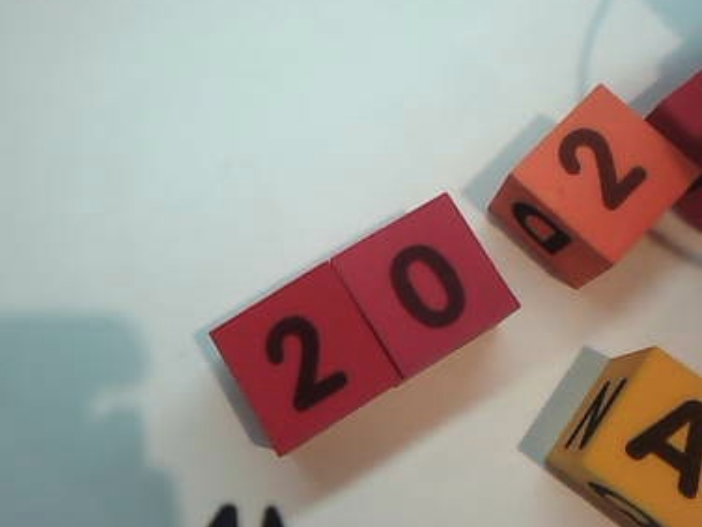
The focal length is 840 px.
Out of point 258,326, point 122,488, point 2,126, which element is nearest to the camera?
point 258,326

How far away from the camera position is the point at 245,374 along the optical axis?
0.30 metres

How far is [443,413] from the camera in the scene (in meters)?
0.35

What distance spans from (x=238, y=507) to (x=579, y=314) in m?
0.16

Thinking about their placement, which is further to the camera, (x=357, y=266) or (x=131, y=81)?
(x=131, y=81)

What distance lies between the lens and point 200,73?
1.234ft

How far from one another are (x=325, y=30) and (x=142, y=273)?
0.14 m

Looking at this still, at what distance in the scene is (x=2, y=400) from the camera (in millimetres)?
348

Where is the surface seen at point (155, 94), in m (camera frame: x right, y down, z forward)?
(-0.088, -0.076, 0.374)

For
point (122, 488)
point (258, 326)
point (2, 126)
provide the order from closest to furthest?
point (258, 326) < point (122, 488) < point (2, 126)

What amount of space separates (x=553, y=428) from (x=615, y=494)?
1.92 inches

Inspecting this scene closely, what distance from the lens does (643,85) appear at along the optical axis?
376mm

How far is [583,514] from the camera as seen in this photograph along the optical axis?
1.121ft

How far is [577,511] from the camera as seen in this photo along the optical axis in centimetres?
34.2

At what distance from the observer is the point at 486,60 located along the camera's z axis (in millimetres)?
378

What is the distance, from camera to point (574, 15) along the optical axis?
0.38 metres

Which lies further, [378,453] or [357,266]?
[378,453]

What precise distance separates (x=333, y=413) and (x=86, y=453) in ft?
0.37

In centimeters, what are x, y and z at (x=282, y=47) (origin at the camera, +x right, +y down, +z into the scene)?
(-3.1, -9.8, 37.9)

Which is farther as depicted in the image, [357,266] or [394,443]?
[394,443]

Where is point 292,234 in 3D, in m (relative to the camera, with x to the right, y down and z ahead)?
(-0.025, -0.012, 0.362)

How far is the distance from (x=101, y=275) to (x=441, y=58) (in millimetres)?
177

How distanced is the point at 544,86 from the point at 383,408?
0.16 m
